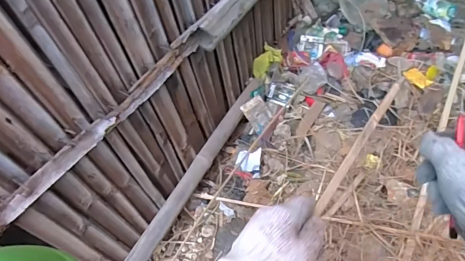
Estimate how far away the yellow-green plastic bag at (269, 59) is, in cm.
105.9
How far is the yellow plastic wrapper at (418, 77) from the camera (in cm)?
105.7
